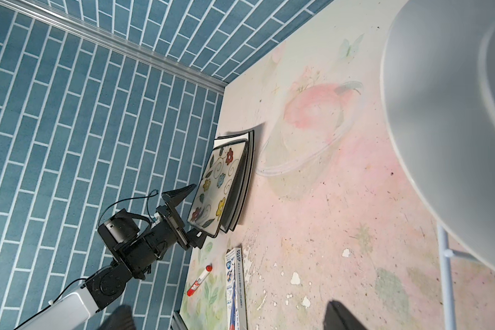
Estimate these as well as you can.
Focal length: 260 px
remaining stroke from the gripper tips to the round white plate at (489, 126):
5.7 centimetres.
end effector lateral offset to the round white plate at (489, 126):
Right: 12.8 centimetres.
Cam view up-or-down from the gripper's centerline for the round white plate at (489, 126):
Up.
